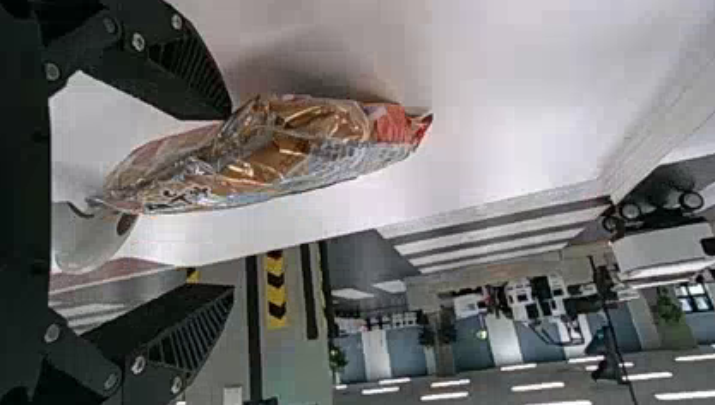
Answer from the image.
what is distance of the spot at pixel x=372, y=386 to the camera
Roughly is fine.
Answer: 12.3 m
what is distance of the spot at pixel x=691, y=220 to the camera
Roughly is fine.
Answer: 3.5 m
what is distance of the spot at pixel x=415, y=373 to the camera
Roughly is fine.
Answer: 12.8 m
what is distance of the spot at pixel x=268, y=352 to the camera
Roughly is fine.
Answer: 2.3 m
what is distance of the spot at pixel x=198, y=232 to the camera
Roughly is fine.
Answer: 0.6 m
